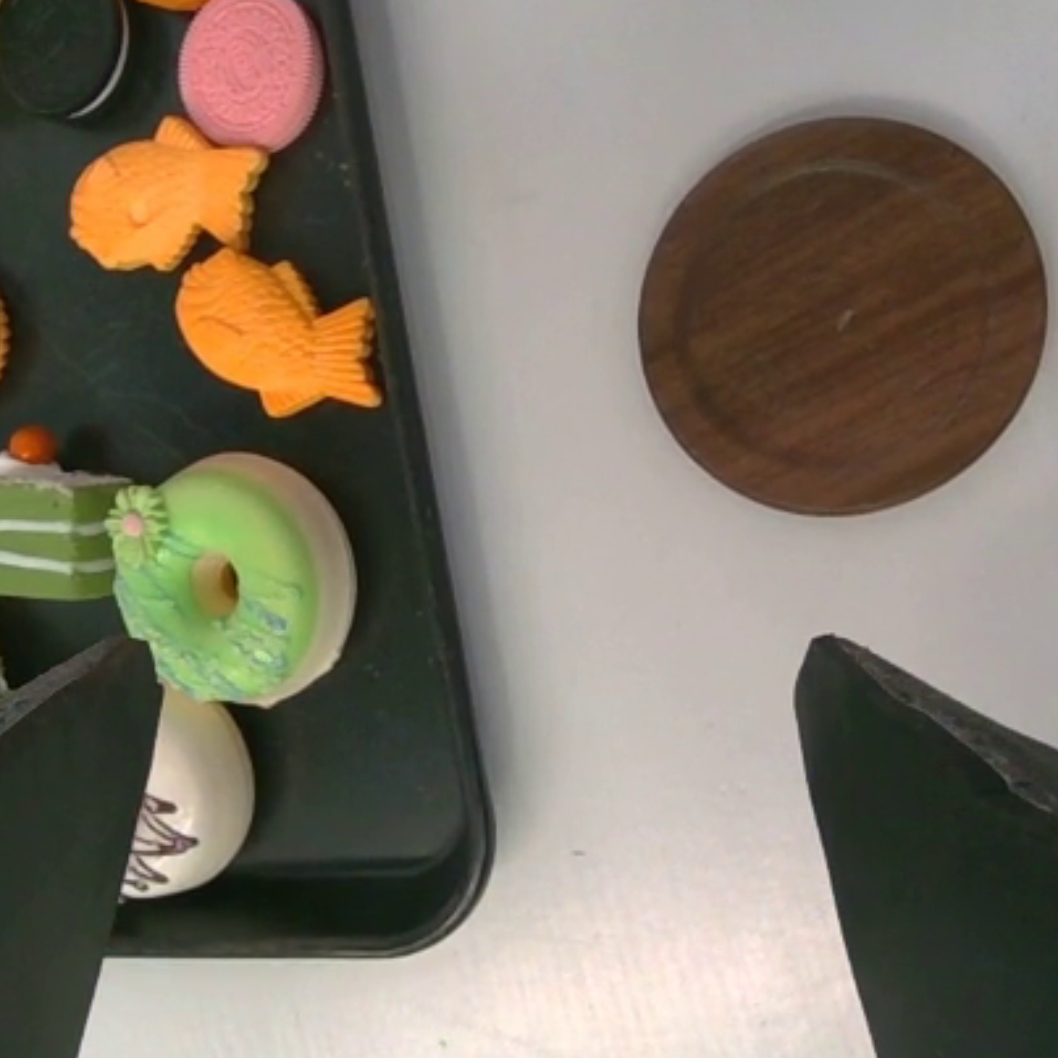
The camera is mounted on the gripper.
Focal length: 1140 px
- In a left-right flipped copy of this picture, which side would the green cake slice at pixel [11, 529] be on relative to the pink cookie at pixel [253, 61], left or right?
(A) right (B) left
- A
- Would a gripper entering from the left border of the photo reach the pink cookie at pixel [253, 61] sooner than one entering from the right border?
(A) no (B) yes
- B
- If you scatter-plot the objects' pixel coordinates on matplotlib's default y-up axes without inverting them, which of the green doughnut at pixel [237, 568] or the pink cookie at pixel [253, 61] is plotted lower?
(A) the pink cookie (B) the green doughnut
- A
- Would shifting the green cake slice at pixel [11, 529] a little to the right in the picture bring it closer to the green doughnut at pixel [237, 568] there?
(A) no (B) yes
- B
